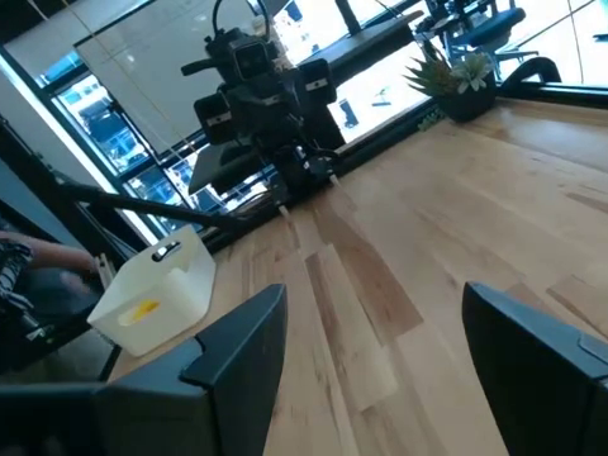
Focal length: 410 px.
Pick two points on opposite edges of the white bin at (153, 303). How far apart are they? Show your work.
Real size: about 19.6 cm
Edges: (99, 330), (213, 260)
Size in pixels = sqrt((213 - 99)^2 + (330 - 260)^2) = 134 px
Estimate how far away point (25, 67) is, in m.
3.068
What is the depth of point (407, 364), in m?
0.321
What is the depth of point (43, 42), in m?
3.021
